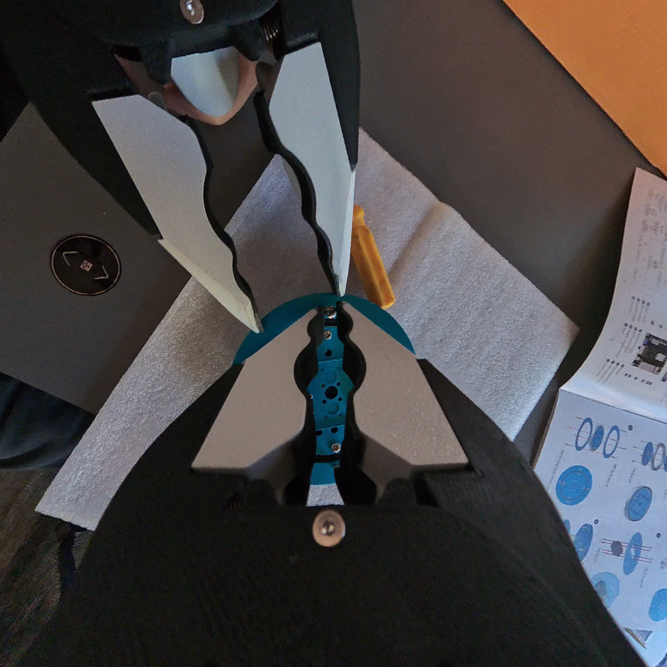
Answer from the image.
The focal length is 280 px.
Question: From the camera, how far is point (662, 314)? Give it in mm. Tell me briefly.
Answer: Point (662, 314) appears at a camera distance of 245 millimetres.

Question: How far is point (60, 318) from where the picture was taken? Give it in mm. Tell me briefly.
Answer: The camera sees point (60, 318) at a depth of 163 millimetres.

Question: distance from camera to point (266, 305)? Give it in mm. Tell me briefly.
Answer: The camera depth at point (266, 305) is 185 millimetres.

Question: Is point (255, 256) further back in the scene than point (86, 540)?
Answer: No

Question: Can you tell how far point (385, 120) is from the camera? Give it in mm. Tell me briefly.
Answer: Measured from the camera, point (385, 120) is 192 millimetres away.

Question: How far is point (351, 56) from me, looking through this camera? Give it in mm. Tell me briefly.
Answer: Point (351, 56) sits 98 millimetres from the camera.

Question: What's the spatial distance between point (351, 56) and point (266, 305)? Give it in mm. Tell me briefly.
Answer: Point (351, 56) and point (266, 305) are 127 millimetres apart.

